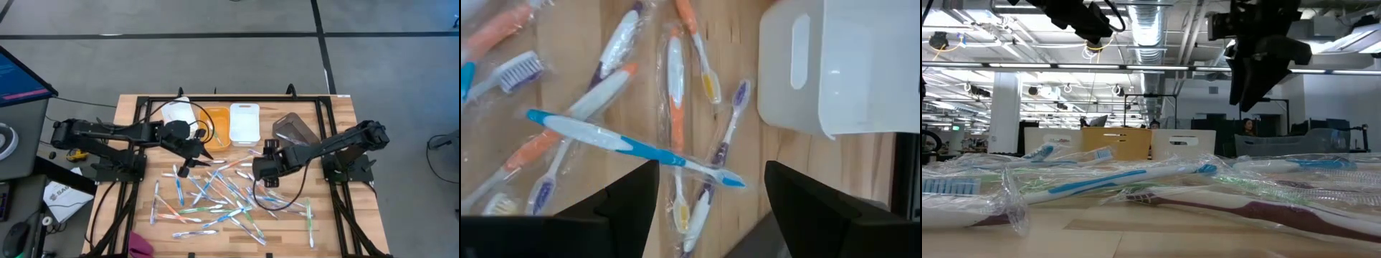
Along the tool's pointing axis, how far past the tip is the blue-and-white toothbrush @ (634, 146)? Estimated 0.064 m.
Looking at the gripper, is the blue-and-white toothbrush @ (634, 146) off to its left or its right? Left!
